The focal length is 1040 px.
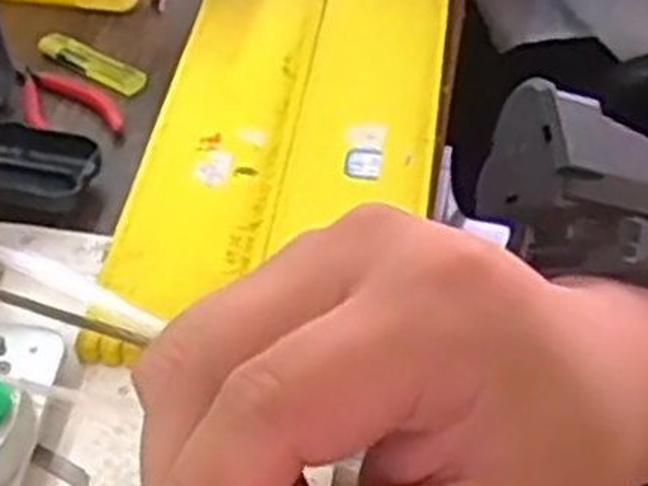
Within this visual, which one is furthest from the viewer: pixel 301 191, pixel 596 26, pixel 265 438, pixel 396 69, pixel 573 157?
pixel 596 26

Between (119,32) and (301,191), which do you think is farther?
(119,32)

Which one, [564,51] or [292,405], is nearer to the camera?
[292,405]

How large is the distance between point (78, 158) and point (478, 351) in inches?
17.24

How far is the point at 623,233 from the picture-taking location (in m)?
0.29

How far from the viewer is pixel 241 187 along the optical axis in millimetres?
582

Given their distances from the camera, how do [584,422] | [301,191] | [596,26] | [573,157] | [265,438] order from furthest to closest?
1. [596,26]
2. [301,191]
3. [573,157]
4. [584,422]
5. [265,438]

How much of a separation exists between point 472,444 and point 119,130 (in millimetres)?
459

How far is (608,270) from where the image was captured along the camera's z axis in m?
0.29

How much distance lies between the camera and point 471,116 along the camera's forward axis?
93.4 cm

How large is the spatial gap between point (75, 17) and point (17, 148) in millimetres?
141

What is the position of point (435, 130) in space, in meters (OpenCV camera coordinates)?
(0.066, -0.067, 0.627)

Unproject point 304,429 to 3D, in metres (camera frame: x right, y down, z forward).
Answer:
(-0.003, 0.032, 0.181)

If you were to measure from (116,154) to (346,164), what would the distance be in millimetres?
138

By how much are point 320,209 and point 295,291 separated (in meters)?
0.37

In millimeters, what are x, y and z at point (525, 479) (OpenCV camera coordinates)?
(39, 46, 206)

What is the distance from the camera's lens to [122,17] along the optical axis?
708 millimetres

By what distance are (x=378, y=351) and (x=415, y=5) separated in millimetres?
556

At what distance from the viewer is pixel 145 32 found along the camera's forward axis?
69.7cm

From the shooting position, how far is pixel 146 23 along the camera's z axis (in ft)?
2.31

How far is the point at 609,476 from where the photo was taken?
0.23 m

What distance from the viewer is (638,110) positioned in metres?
0.85

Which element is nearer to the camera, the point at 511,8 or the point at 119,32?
the point at 119,32
